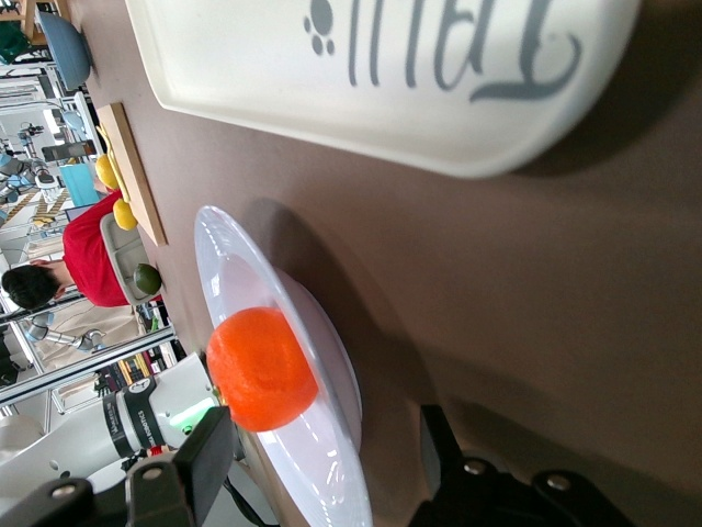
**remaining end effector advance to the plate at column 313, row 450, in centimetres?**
Estimated 11 cm.

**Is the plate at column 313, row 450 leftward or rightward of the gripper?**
Looks like left.

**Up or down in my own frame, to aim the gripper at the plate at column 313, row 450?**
To aim directly at the plate at column 313, row 450, the end effector must shift, in its own frame, down.

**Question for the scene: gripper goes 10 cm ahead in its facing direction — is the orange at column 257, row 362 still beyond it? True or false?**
false

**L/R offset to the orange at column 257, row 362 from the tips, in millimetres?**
37 mm left to line up with the orange at column 257, row 362.

